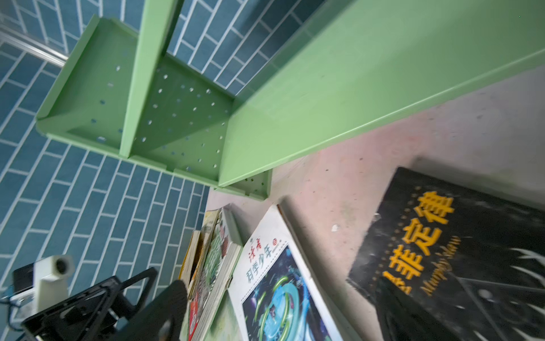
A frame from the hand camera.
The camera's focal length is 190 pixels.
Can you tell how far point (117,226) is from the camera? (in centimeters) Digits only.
60.4
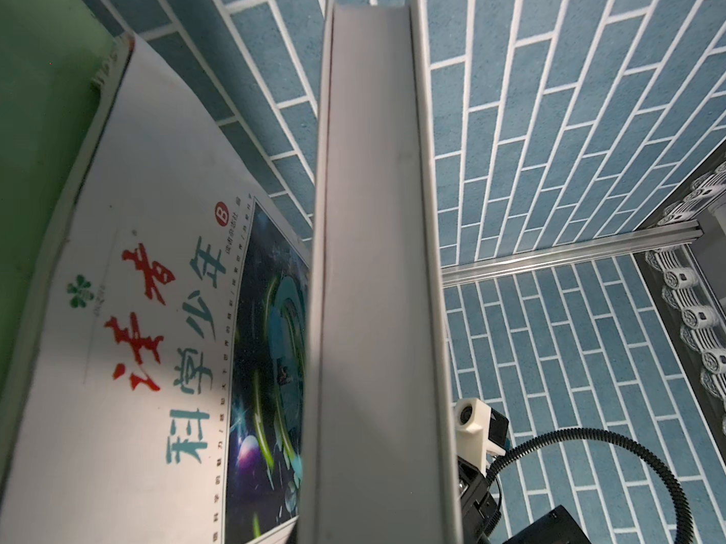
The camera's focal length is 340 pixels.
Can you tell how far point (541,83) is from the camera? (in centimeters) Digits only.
37.3
